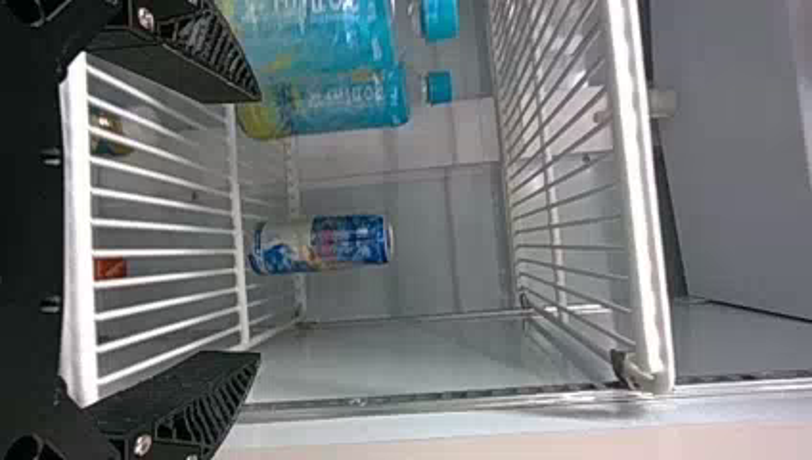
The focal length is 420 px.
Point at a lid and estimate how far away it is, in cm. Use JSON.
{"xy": [431, 18], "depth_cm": 27.2}
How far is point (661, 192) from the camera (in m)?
0.520
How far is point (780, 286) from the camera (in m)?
0.360
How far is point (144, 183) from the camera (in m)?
0.551
